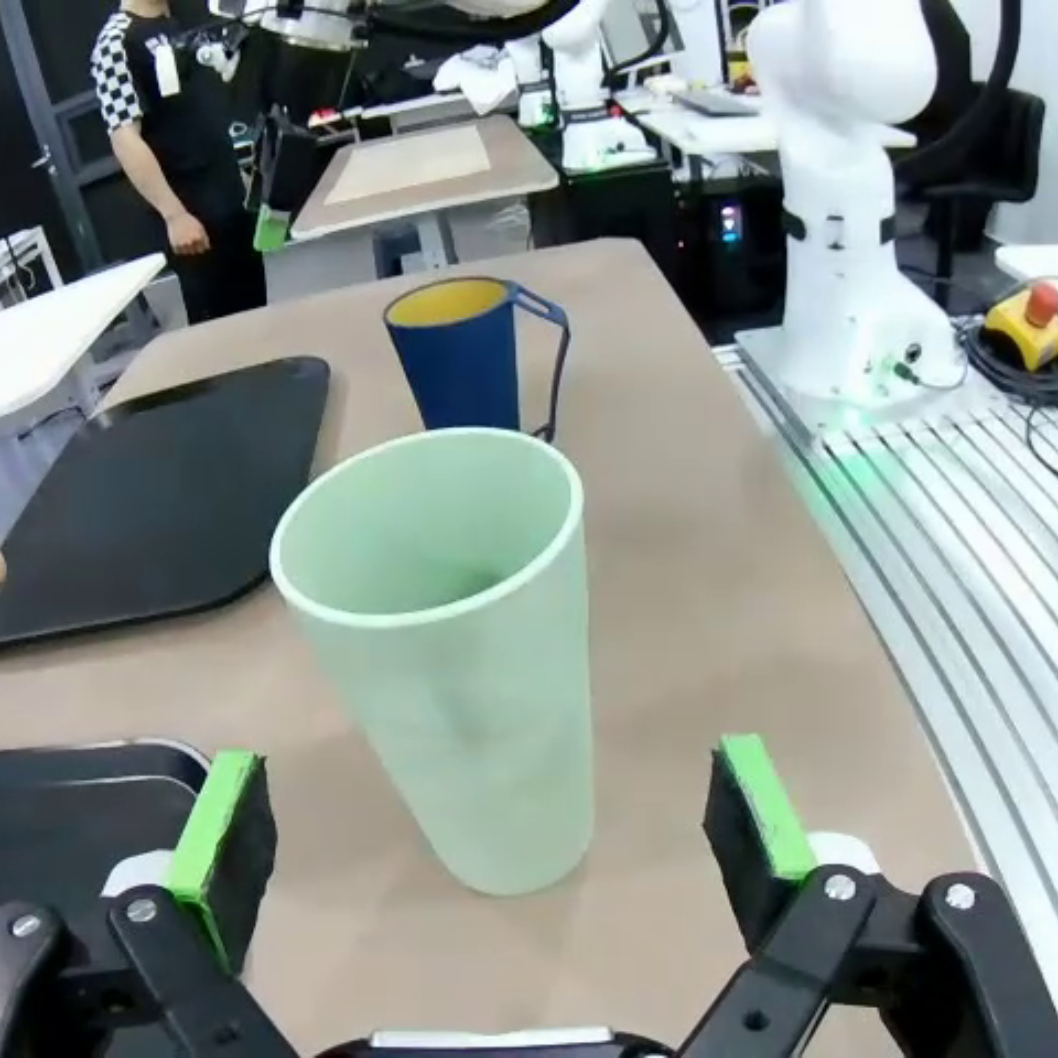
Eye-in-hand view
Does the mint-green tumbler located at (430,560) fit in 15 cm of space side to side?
yes
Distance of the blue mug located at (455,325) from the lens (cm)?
Maybe 43.6 cm.
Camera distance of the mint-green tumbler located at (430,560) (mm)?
Its depth is about 265 mm.
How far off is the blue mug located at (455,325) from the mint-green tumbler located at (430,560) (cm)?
21.4 cm
